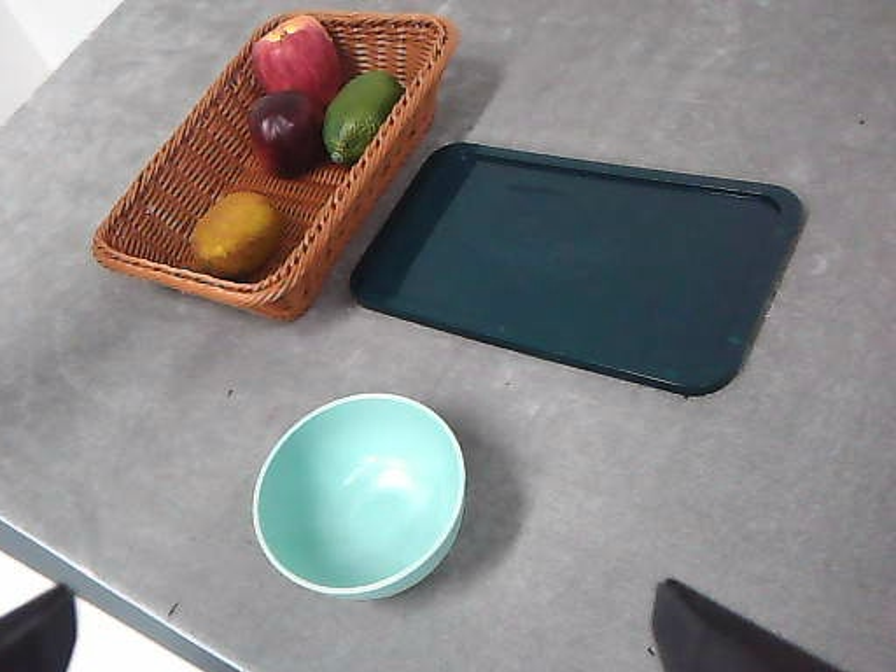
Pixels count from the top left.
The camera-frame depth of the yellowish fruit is 56.8 cm.
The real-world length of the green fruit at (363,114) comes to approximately 7.7 cm.
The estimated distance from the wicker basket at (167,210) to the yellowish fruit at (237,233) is 10.1 cm.
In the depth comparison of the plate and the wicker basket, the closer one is the plate.
